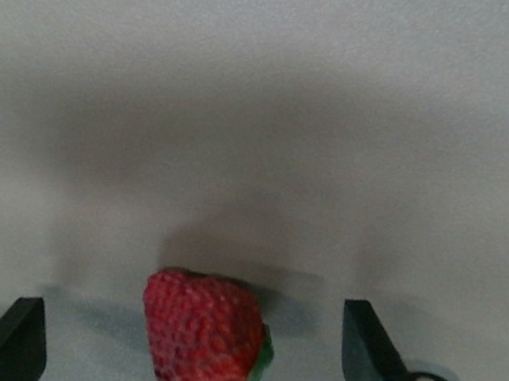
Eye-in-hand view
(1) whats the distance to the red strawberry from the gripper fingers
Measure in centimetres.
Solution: 3.2 cm
